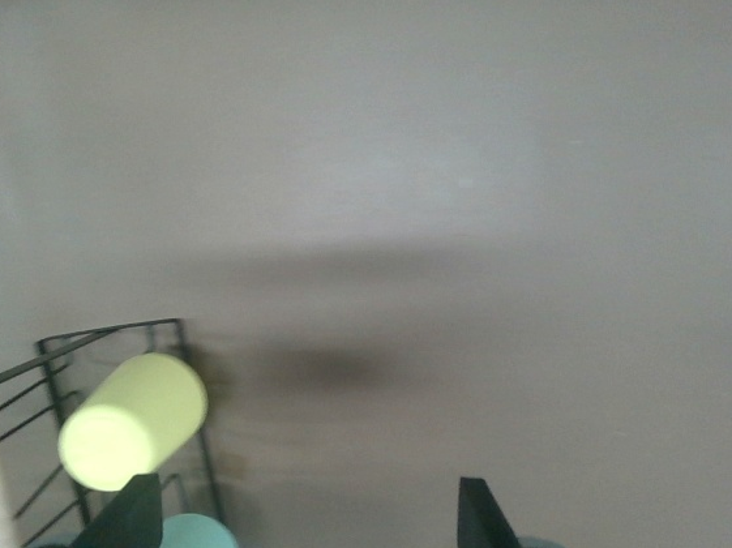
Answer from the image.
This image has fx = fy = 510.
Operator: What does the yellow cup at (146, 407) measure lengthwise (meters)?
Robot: The overall length of the yellow cup at (146, 407) works out to 0.107 m.
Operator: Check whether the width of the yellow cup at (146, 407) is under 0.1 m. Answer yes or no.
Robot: Yes.
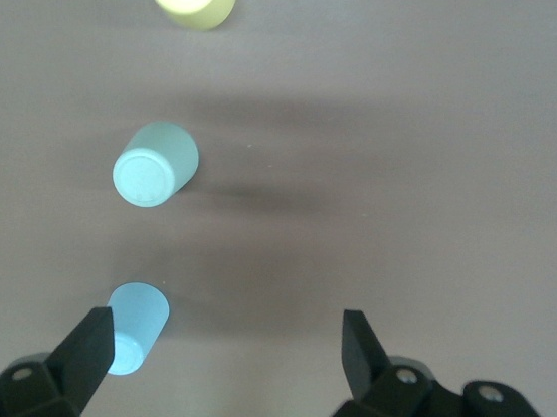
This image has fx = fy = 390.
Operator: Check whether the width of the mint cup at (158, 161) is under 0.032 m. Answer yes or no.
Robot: No.
